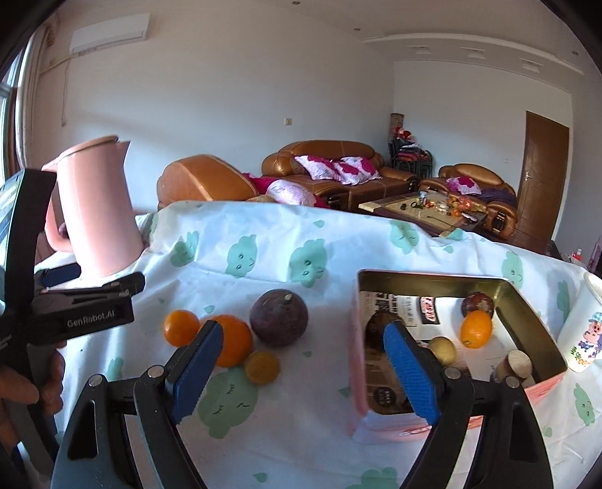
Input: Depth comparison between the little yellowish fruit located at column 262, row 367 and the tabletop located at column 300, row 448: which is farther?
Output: little yellowish fruit
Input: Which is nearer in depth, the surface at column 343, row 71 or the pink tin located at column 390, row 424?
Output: pink tin located at column 390, row 424
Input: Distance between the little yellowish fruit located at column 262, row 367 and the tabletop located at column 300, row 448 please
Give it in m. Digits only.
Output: 0.067
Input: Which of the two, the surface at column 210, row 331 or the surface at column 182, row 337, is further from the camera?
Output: surface at column 182, row 337
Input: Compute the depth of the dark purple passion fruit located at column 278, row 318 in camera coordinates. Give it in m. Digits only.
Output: 0.176
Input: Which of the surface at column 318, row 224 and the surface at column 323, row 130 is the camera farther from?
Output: surface at column 323, row 130
